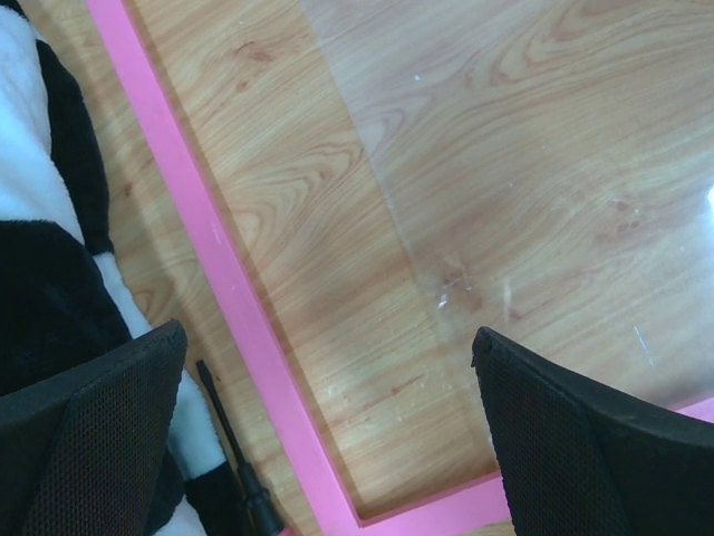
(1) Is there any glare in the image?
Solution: Yes, there is a bright reflection at the right edge.
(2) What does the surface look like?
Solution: It is a light brown surface with a wood-grain pattern.
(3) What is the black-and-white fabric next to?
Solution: It is next to a thin black tool with a long shaft.
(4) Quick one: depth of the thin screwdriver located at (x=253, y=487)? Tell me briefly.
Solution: I'd estimate 27.4 centimetres.
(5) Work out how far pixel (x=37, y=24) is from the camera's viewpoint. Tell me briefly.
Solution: Pixel (x=37, y=24) sits about 30.4 centimetres away.
